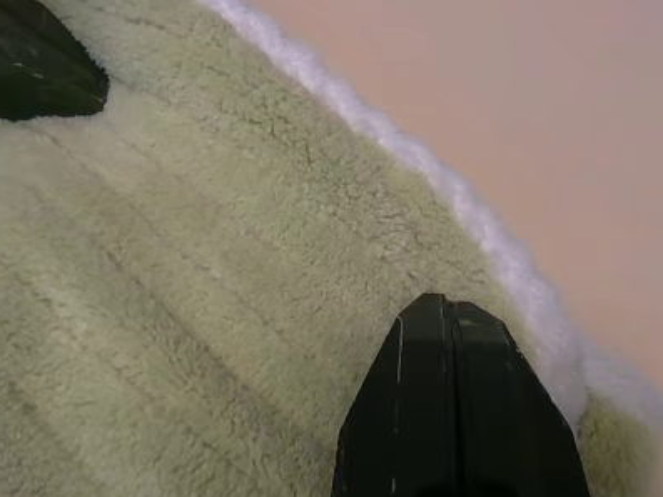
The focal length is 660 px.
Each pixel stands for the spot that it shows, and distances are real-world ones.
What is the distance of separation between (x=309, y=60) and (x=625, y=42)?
10.2 centimetres

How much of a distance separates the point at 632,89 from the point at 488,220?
0.080m

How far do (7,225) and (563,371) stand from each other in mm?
113

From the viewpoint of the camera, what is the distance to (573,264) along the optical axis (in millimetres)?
158

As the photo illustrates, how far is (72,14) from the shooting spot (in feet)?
0.520

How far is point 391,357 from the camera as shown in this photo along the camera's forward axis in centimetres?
10.3

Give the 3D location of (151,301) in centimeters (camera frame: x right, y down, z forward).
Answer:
(-3.5, 1.0, 12.9)

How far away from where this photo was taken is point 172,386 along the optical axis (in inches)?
4.81

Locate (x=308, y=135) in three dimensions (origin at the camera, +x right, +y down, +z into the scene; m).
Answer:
(-0.005, -0.025, 0.148)

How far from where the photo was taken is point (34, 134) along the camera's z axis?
14.5 centimetres

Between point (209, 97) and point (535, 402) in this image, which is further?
point (209, 97)

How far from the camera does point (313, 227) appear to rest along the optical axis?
13.8 centimetres

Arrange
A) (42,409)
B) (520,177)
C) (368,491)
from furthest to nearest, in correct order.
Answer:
(520,177)
(42,409)
(368,491)

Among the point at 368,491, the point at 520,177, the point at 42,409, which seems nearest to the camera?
the point at 368,491

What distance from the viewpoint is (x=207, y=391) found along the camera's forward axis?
12.3cm

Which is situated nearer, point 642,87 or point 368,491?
point 368,491

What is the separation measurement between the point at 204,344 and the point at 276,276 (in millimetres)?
19

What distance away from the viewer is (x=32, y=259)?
130 millimetres

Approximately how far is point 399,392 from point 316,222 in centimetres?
5.5

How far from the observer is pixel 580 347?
0.446 feet

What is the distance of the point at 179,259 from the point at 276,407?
1.40 inches

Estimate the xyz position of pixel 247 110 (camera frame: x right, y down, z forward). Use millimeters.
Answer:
(-18, -31, 149)
